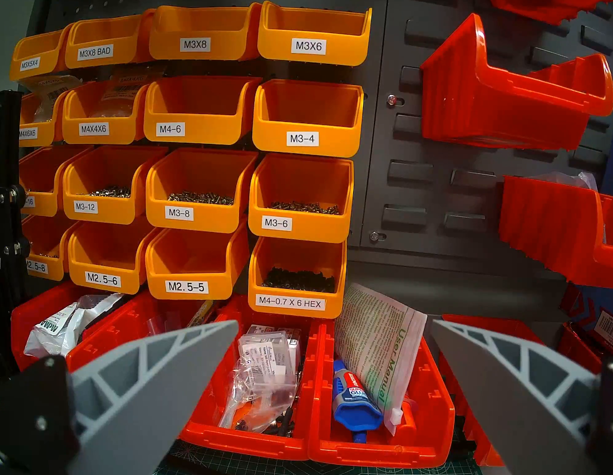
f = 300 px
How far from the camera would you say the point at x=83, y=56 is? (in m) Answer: 0.254 metres.
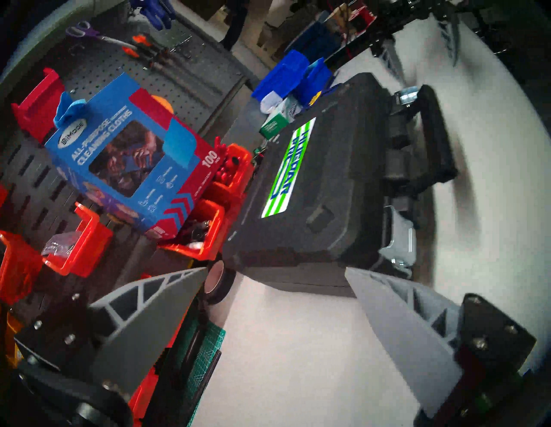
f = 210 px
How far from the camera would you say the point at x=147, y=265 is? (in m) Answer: 0.438 metres.
